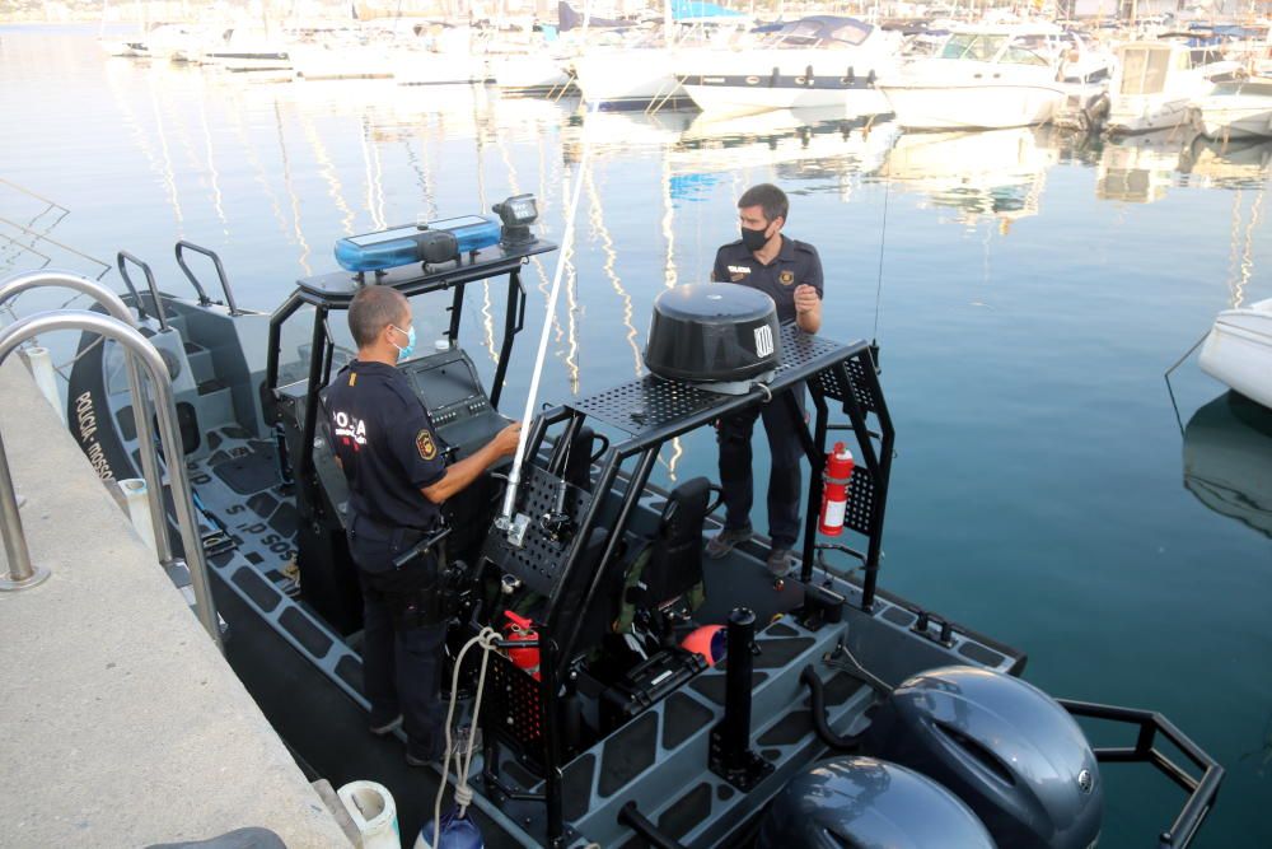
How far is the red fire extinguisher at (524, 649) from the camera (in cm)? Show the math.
Opposite edges: (506, 610), (539, 680)
Actual size ≈ 28.6 cm
Size in pixels = √((539 - 506)² + (680 - 610)²) = 77 px
Focal length ≈ 900 px
Depth = focal length × actual size / size in pixels = 900 × 28.6 / 77 = 334.3 cm
